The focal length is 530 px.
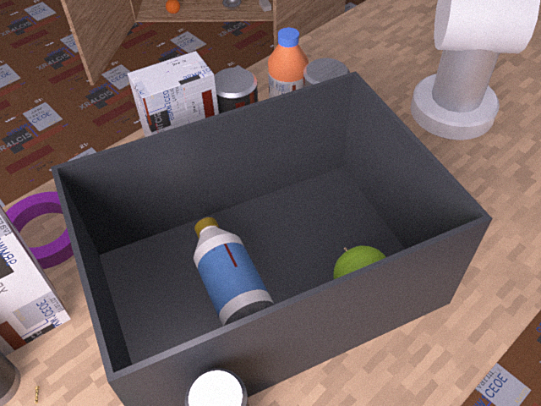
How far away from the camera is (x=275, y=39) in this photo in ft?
6.161

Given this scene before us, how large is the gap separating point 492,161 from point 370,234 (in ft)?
0.793

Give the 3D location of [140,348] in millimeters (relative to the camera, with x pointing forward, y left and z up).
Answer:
(612, 151, -169)

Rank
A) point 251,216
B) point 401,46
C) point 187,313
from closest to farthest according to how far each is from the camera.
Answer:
point 187,313 → point 251,216 → point 401,46

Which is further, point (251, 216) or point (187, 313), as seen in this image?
point (251, 216)

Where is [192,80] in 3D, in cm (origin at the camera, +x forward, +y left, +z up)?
(66.3, 9.9, 15.4)

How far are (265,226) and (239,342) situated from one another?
0.883 feet

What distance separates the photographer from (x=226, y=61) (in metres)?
2.028

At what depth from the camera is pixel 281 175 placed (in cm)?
74.0

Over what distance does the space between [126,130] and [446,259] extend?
1.453 m

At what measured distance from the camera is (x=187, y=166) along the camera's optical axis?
0.648 metres

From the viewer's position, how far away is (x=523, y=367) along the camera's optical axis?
1.242 m

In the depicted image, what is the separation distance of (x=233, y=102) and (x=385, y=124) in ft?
0.701

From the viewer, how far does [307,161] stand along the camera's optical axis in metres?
0.742

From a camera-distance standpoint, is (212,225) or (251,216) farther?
(251,216)

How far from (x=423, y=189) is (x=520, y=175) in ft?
0.856

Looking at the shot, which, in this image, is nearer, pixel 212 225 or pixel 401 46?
pixel 212 225

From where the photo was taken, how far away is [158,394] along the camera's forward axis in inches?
18.61

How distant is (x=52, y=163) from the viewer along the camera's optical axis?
5.571 ft

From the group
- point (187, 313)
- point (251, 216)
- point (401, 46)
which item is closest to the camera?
point (187, 313)

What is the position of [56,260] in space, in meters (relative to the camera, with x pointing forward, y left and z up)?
(0.683, 0.278, -0.074)

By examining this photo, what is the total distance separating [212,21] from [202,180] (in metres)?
1.700

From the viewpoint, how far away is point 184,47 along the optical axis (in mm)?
2090
